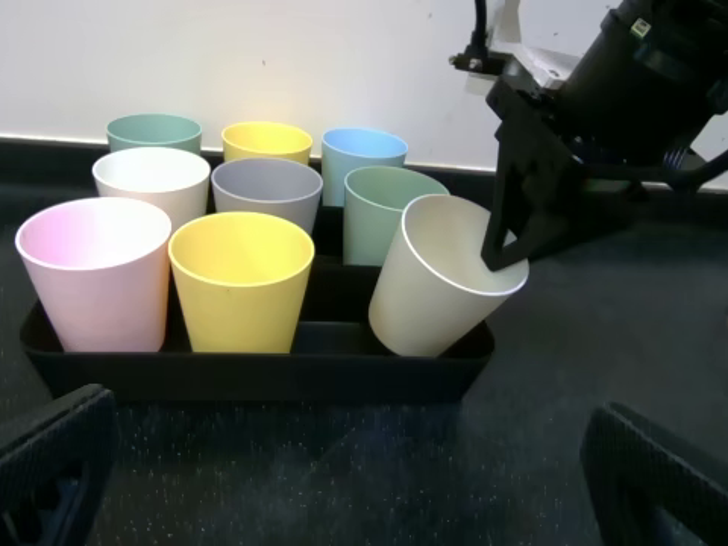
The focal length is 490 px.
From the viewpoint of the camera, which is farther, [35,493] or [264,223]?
[264,223]

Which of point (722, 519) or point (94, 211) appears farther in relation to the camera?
point (94, 211)

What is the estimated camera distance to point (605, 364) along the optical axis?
36.6cm

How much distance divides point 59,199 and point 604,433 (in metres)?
0.524

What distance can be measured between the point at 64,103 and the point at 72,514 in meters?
0.507

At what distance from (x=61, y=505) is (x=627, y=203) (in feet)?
0.705

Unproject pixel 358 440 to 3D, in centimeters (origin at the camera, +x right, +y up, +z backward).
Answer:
(-0.4, -9.5, -28.0)

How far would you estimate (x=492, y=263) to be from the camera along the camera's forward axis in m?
0.277

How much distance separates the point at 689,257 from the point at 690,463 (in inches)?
22.79

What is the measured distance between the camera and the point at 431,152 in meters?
0.531

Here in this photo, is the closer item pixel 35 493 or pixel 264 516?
pixel 35 493

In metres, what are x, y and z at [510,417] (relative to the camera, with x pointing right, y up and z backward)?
(0.090, -0.090, -0.313)

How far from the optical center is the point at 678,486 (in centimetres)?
7.6

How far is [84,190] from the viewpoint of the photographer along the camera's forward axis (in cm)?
49.3

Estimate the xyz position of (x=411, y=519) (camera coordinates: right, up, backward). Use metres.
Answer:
(0.023, -0.122, -0.245)

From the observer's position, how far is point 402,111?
0.505 meters

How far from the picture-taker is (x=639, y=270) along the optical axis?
0.518 meters

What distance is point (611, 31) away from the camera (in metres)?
0.201

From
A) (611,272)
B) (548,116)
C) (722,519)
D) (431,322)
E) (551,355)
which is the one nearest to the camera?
(722,519)

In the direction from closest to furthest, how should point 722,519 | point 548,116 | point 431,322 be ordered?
point 722,519, point 548,116, point 431,322

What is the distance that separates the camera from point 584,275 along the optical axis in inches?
19.26

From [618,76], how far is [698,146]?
443 mm

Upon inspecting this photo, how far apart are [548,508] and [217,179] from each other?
299 mm
